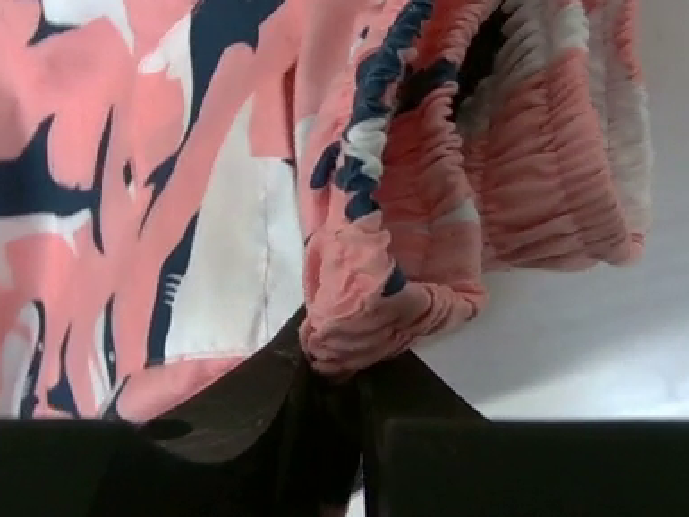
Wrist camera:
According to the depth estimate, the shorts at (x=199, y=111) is 210 millimetres from the camera.
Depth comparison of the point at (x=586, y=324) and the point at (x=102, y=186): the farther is the point at (x=102, y=186).
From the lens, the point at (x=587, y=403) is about 198 millimetres away.
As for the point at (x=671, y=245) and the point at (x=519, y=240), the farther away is the point at (x=671, y=245).
